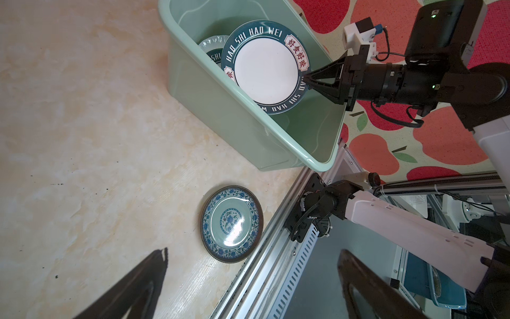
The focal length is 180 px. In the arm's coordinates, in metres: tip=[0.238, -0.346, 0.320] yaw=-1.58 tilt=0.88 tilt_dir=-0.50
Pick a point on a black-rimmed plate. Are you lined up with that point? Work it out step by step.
Black-rimmed plate: at (232, 217)
Where the gripper would land if lowered vertically: (175, 224)
Offset right in the picture ≈ 0.121 m
Offset up in the picture ≈ 0.009 m
Picture right, in the arm's axes = (cos(yaw), sin(yaw)) = (cos(-1.58), sin(-1.58)) = (-0.009, -1.000)
Picture up, in the arm's axes = (-sin(yaw), cos(yaw)) = (1.000, -0.009)
Move = offset right × picture right + offset up × picture up = 0.121 × (-0.009, -1.000) + 0.009 × (1.000, -0.009) = (0.008, -0.121) m
Goal = tip + move = (0.238, -0.346) + (0.008, -0.121) = (0.246, -0.467) m
Distance to move = √(0.008² + (-0.121)²) = 0.121 m
Lined up (within 0.02 m)? 0.121 ≥ 0.02, so no
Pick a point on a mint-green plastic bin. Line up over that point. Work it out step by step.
Mint-green plastic bin: at (291, 138)
Where the gripper would land if lowered vertically: (175, 224)
Offset right in the picture ≈ 0.137 m
Offset up in the picture ≈ 0.127 m
Picture right, in the arm's axes = (cos(yaw), sin(yaw)) = (cos(-1.58), sin(-1.58)) = (-0.009, -1.000)
Picture up, in the arm's axes = (-sin(yaw), cos(yaw)) = (1.000, -0.009)
Move = offset right × picture right + offset up × picture up = 0.137 × (-0.009, -1.000) + 0.127 × (1.000, -0.009) = (0.126, -0.138) m
Goal = tip + move = (0.238, -0.346) + (0.126, -0.138) = (0.364, -0.484) m
Distance to move = √(0.126² + (-0.138)²) = 0.187 m
Lined up before the move (within 0.02 m)? 0.187 ≥ 0.02, so no
